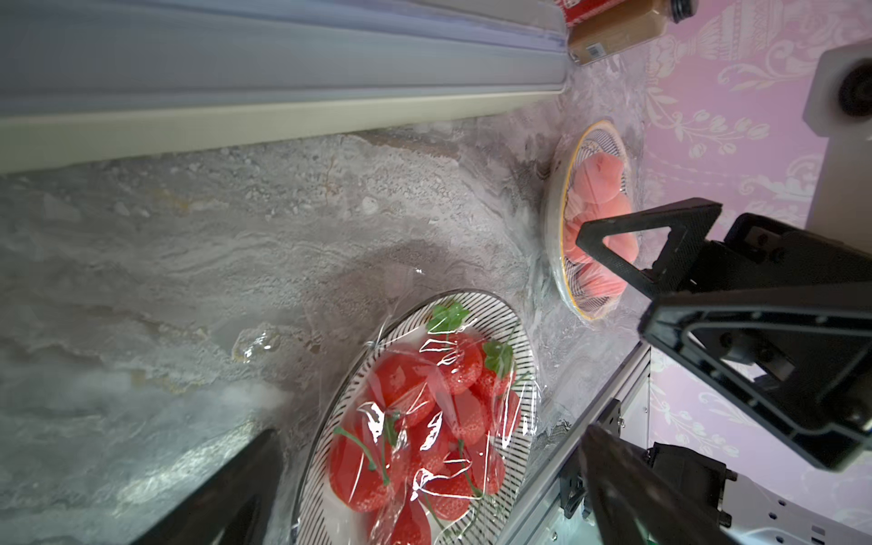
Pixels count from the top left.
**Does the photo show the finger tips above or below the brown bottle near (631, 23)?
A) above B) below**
B

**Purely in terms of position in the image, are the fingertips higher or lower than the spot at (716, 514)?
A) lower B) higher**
B

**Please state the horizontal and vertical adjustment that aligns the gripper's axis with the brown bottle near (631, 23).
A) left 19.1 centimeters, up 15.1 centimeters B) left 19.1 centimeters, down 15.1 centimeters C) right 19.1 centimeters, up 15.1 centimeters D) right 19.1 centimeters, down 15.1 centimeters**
C

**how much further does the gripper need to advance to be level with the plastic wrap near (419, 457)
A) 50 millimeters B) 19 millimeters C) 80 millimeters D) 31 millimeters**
A

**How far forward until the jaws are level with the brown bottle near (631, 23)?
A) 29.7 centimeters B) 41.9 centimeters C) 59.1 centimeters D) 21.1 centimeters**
A

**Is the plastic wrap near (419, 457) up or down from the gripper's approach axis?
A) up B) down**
B

